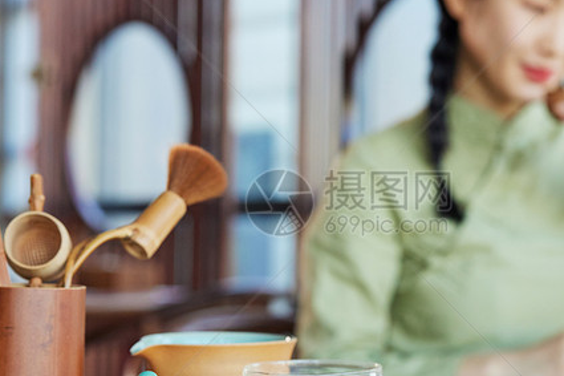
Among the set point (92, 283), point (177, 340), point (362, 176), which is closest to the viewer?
point (177, 340)

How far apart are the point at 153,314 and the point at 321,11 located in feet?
3.32

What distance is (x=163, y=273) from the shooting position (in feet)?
14.1

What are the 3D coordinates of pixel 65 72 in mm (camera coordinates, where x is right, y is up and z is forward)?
(-850, 455, 4873)

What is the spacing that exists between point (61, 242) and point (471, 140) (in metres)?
0.60

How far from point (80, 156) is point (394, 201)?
3787mm

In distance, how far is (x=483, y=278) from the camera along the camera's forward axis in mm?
1579

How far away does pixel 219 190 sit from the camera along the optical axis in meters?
0.78

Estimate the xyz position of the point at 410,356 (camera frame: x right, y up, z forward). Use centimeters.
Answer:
(16, -21, 150)

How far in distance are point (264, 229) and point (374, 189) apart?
0.13 meters

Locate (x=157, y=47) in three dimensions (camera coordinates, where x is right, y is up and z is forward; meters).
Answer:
(-0.45, 0.51, 4.49)

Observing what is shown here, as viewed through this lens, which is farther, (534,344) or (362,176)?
(534,344)

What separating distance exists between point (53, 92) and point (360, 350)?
3.64m

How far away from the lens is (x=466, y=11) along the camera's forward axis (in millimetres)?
1434

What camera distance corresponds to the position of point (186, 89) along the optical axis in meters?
4.21

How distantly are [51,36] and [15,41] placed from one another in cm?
57

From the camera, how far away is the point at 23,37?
557 centimetres

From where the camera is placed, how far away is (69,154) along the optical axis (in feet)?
15.6

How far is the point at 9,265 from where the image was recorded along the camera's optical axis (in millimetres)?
738

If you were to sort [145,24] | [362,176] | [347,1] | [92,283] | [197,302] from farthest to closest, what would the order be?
[145,24]
[92,283]
[197,302]
[347,1]
[362,176]

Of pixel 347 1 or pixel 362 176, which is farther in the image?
pixel 347 1

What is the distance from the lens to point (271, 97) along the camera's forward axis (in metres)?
1.00

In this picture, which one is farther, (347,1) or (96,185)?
(96,185)
